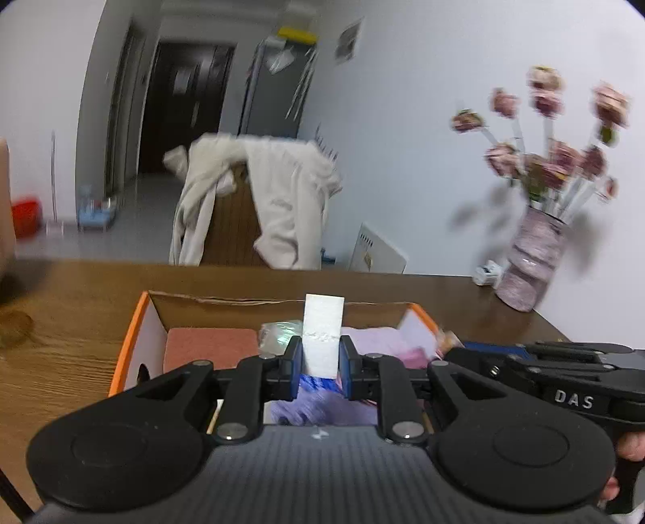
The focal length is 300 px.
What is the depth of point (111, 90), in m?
2.048
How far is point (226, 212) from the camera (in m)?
0.941
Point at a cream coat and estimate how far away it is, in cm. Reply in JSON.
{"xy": [278, 202], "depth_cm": 96.4}
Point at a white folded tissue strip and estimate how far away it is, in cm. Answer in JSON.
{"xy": [323, 326], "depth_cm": 15.0}
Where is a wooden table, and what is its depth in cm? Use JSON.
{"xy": [68, 306], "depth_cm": 30.0}
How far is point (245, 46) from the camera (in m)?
3.327
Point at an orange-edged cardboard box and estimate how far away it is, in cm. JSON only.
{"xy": [129, 342], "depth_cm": 20.6}
